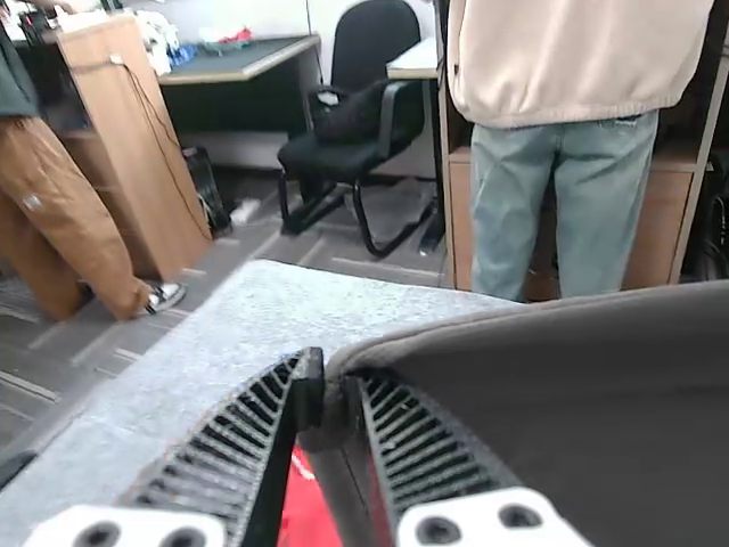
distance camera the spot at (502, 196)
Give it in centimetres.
Roughly 101.9 centimetres from the viewpoint.
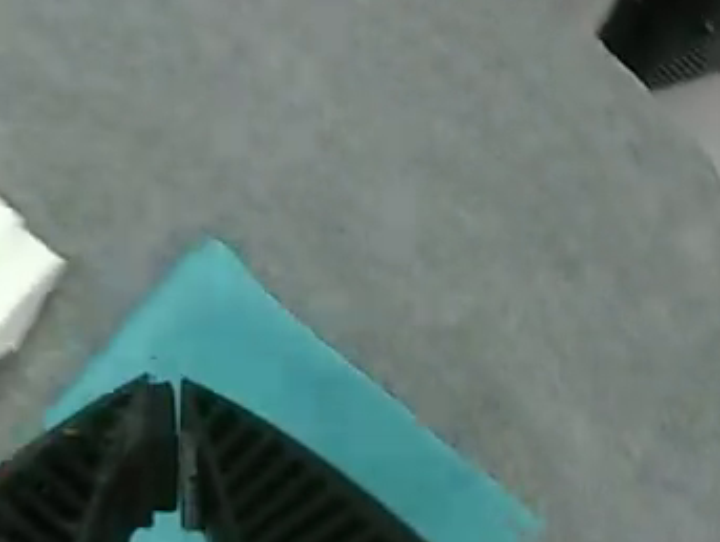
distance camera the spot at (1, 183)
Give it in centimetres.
Roughly 30.1 centimetres from the viewpoint.
